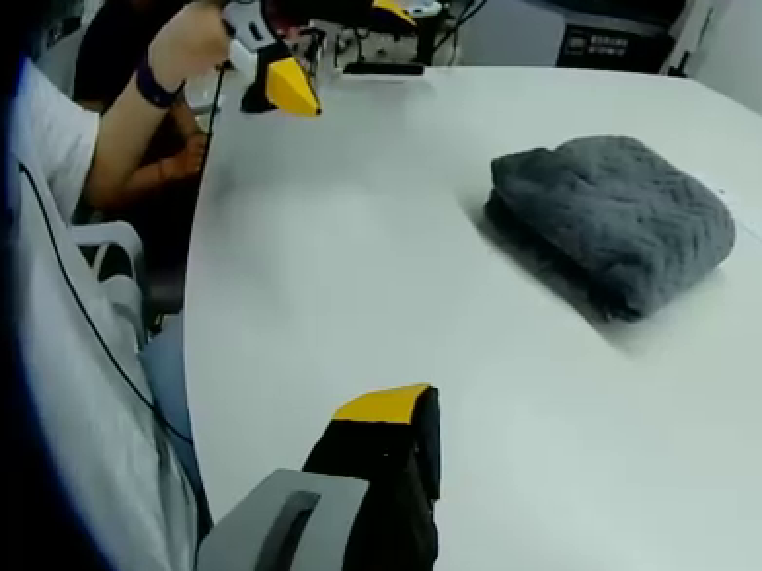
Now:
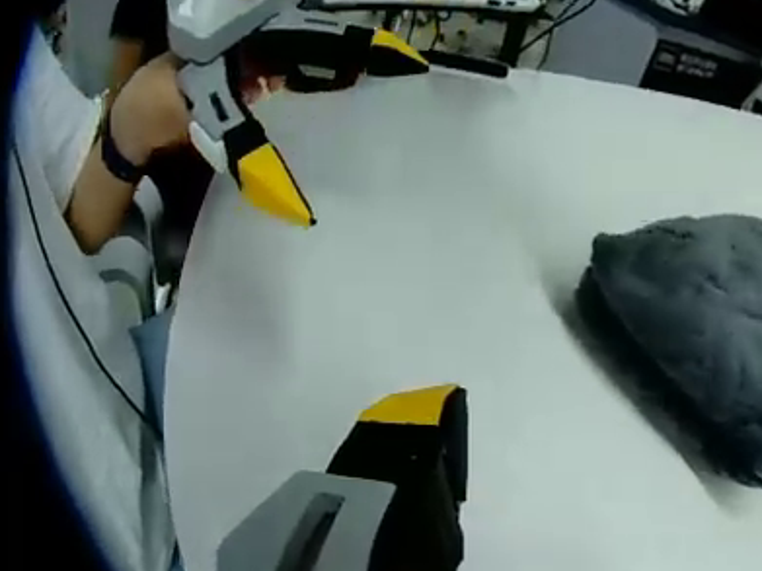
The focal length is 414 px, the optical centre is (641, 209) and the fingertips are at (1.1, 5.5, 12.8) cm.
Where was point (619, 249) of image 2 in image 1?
[508, 163]
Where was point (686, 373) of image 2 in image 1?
[562, 237]
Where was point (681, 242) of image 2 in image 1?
[556, 153]
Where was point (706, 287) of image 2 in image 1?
[579, 183]
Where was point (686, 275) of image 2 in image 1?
[563, 176]
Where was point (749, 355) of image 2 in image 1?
[610, 220]
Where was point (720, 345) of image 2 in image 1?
[584, 215]
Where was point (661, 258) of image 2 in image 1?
[539, 164]
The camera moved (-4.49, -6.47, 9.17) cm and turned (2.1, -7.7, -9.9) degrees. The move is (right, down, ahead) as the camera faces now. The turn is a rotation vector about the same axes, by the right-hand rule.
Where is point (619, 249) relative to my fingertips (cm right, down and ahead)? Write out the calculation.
Same point in image 1: (508, 163)
Lens distortion: small
Corrected for the turn = (508, 163) rotated by (-2.1, 7.7, 9.9) degrees = (575, 163)
Disparity in y = 163 - 249 = -86 px
Pixels from centre = 163 - 209 = -46 px
Depth = (focal length * move down - pixels from centre * move ahead) / disparity = (414 * (-6.47) - (-46) * 9.17) / (-86) = (-2678.58 - (-421.82)) / (-86) = -2256.76 / (-86) = 26.2 cm
Right of the camera = (x - centre x) * depth / focal length = (619 - 641) * 26.2 / 414 = -1.4 cm
Down from the camera = (y - centre y) * depth / focal length = (249 - 209) * 26.2 / 414 = 2.5 cm
Offset = (right, down, depth) - fingertips = (-1.4, 2.5, 26.2) - (1.1, 5.5, 12.8) = (-2.5, -3.0, 13.4) cm
Is that point where the fingertips would close? no
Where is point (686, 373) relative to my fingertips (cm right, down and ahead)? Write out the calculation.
Same point in image 1: (562, 237)
Lens distortion: too large to triangulate
Depth: about 21.3 cm
Right of the camera: about 2.5 cm
Down from the camera: about 8.9 cm
Offset = (right, down, depth) - fingertips = (2.5, 8.9, 21.3) - (1.1, 5.5, 12.8) = (1.4, 3.4, 8.5) cm
Is that point where the fingertips would close? no
